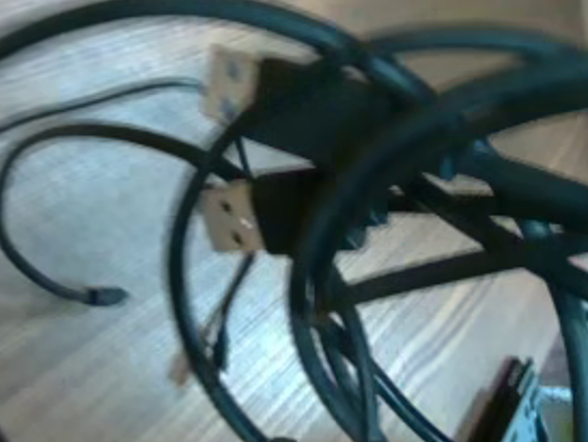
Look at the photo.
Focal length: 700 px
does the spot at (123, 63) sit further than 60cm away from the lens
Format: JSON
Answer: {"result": false}
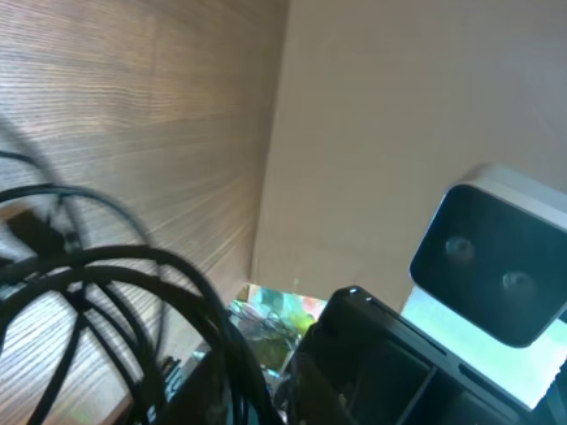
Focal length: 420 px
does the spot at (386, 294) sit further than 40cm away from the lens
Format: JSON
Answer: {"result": true}
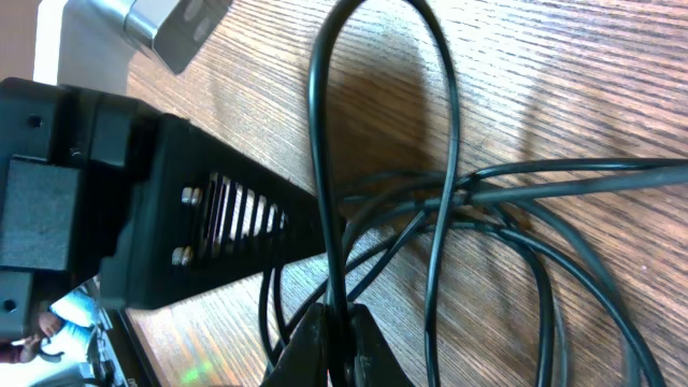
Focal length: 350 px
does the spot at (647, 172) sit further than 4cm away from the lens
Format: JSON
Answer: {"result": true}
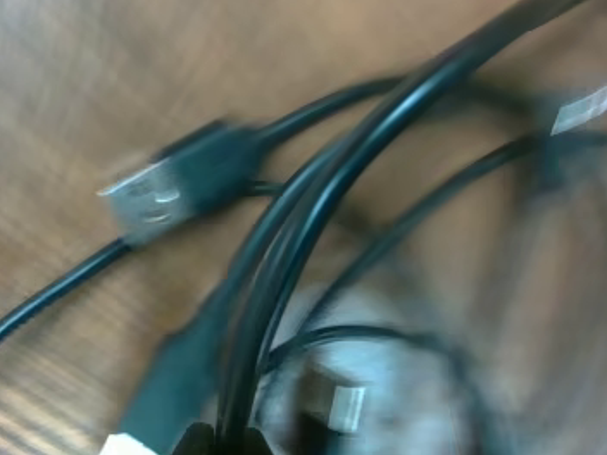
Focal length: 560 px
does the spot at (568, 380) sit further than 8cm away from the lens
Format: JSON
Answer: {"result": true}
